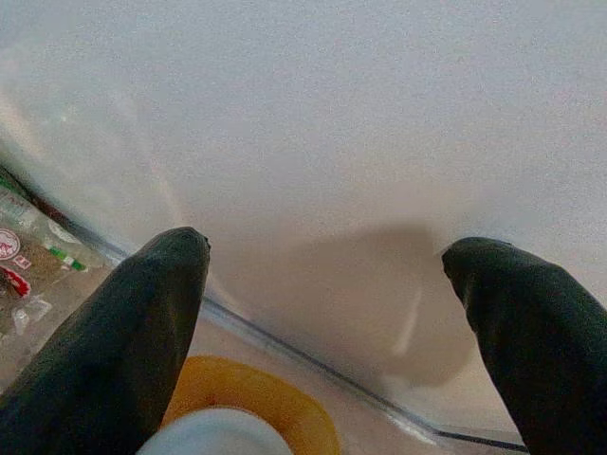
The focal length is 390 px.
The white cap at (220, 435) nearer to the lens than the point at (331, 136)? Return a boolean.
True
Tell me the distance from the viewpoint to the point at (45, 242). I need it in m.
0.256 m.
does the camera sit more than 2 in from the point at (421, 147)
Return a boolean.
True
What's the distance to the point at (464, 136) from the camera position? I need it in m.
0.082 m.
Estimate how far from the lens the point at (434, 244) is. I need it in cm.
10.9 cm.
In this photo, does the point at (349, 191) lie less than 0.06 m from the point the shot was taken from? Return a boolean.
False
